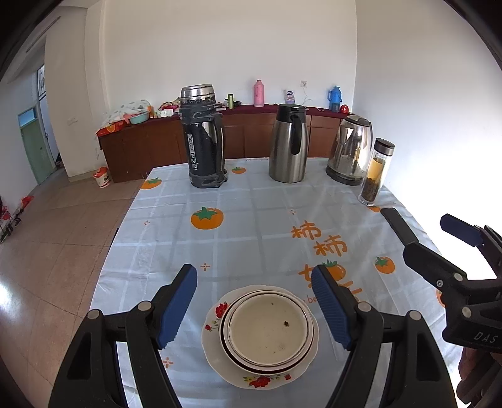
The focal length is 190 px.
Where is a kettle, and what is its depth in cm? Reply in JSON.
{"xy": [290, 133], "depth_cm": 54.1}
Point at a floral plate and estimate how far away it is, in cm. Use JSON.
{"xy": [218, 360], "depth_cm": 22.3}
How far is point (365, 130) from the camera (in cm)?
54.7
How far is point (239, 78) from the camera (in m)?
2.046
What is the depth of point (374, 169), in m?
0.498
